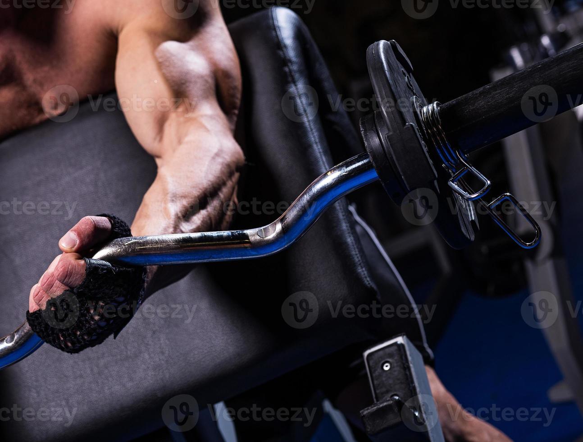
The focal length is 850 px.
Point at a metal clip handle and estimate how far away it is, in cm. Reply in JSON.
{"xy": [507, 226], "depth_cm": 70.3}
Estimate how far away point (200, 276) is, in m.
1.00
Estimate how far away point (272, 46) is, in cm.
103.2
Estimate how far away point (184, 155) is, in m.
0.95
